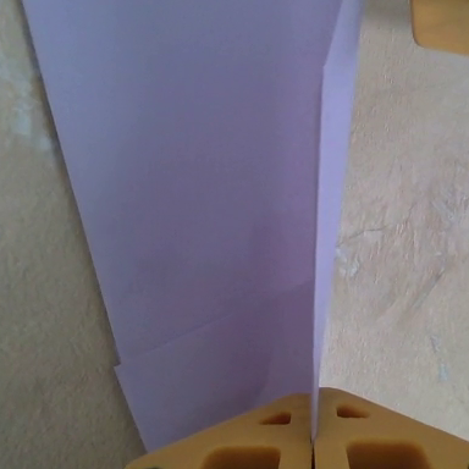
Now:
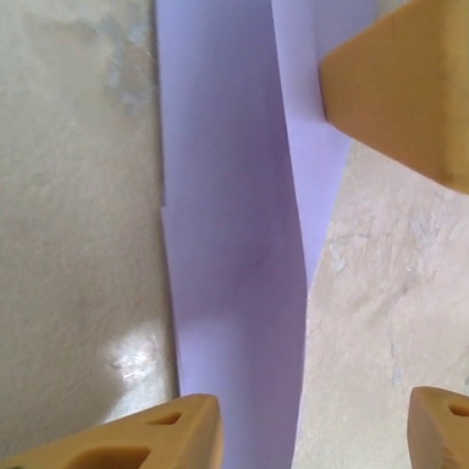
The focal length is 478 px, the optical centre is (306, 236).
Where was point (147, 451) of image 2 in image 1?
on the gripper
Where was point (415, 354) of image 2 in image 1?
[462, 343]
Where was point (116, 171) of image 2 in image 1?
[50, 230]
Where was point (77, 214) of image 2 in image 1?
[11, 289]
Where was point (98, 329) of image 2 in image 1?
[65, 408]
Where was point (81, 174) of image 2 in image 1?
[5, 243]
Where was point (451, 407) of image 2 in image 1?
on the gripper
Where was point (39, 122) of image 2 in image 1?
out of view
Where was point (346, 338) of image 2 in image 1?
[374, 346]
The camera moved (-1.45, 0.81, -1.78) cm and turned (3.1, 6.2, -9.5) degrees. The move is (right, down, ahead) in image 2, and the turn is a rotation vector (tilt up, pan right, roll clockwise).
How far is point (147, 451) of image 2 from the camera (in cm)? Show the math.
In image 1: it moves with the camera, so can't triangulate
Depth ≈ 7.0 cm
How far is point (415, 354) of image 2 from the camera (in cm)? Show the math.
In image 1: (462, 343)
Lens distortion: small
Corrected for the turn = (462, 343) rotated by (-3.1, -6.2, 9.5) degrees = (387, 387)
Shift in y = 387 - 354 = 33 px
Pixels from centre = 387 - 236 = 151 px
Depth = (focal length × move down - pixels from centre × move ahead) / shift = (478 × 0.81 - 151 × (-1.78)) / 33 = (387.18 - (-268.78)) / 33 = 655.96 / 33 = 19.9 cm
